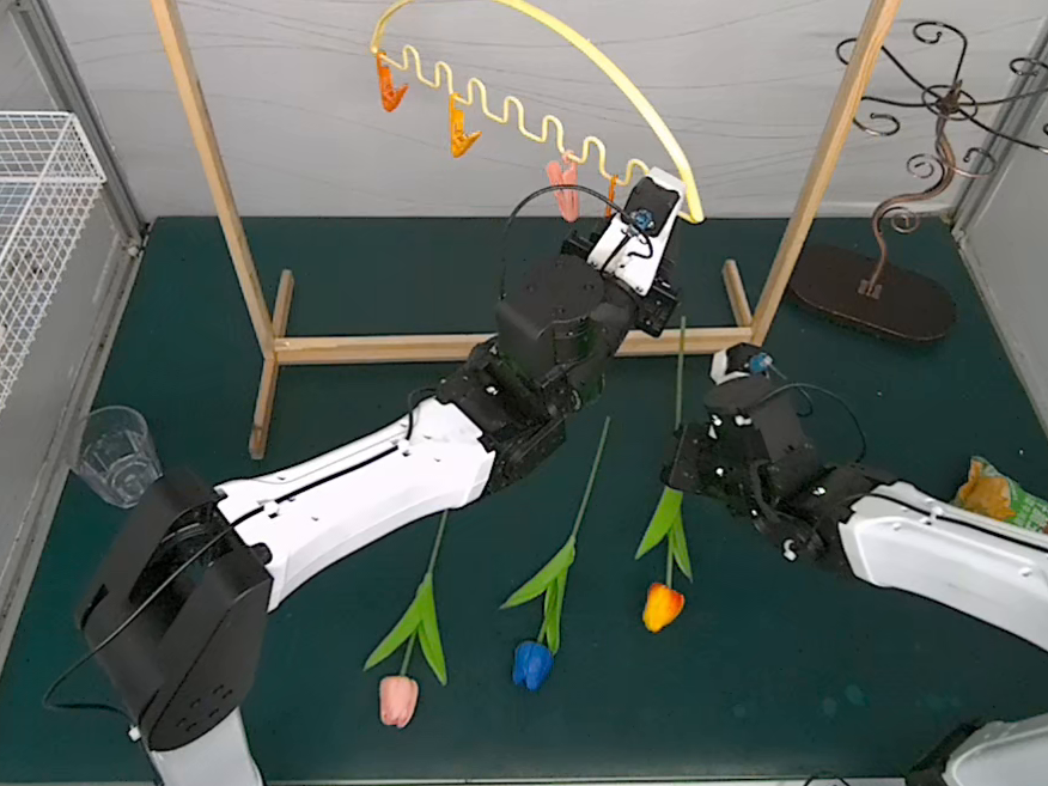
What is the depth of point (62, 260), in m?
0.755
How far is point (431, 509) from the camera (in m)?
0.575
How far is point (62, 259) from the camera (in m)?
0.755
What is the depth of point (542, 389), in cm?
60.1
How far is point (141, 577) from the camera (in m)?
0.470
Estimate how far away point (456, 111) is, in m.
0.861
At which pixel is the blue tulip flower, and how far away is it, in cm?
(534, 659), 82.6 cm
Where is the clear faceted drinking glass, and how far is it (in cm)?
(120, 462), 98.4 cm
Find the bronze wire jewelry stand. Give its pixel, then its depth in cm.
(972, 123), 89.9 cm
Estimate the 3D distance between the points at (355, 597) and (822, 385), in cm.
74.0
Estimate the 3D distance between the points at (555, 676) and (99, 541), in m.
0.510
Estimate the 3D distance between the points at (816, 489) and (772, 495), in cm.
3.5
